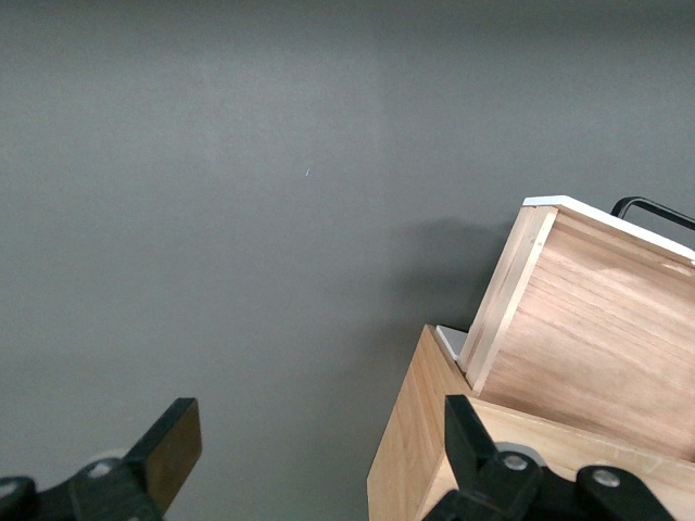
From this vantage point, how far off is the black handle? A rough figure will do. 41 cm
Determine if the black handle is positioned left of the end effector. nope
